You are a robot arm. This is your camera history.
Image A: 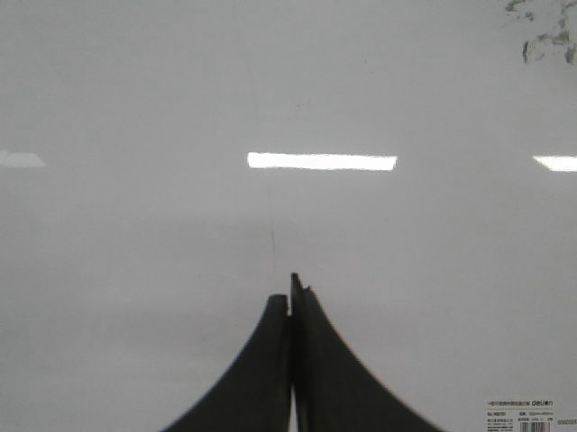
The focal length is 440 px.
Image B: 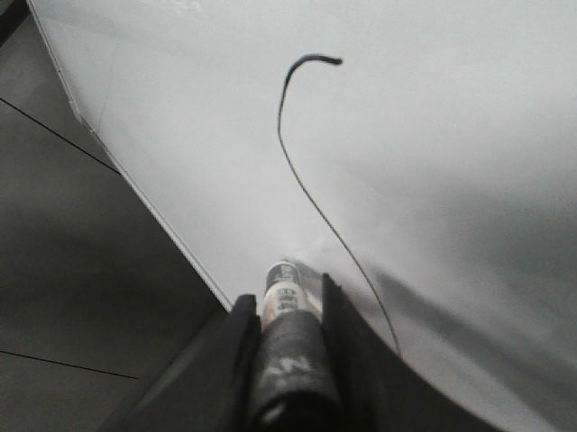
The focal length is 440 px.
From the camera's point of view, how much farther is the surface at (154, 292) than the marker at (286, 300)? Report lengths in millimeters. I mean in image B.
934 mm, approximately.

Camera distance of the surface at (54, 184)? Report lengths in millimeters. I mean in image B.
Looks like 772 mm.

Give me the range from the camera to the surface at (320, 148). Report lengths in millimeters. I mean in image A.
Depth: 307 mm.

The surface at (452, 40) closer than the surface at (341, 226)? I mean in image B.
yes

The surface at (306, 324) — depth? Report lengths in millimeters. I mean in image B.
93 mm or so.

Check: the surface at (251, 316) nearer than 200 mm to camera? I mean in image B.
yes

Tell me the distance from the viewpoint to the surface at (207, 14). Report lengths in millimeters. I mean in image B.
About 182 mm from the camera.

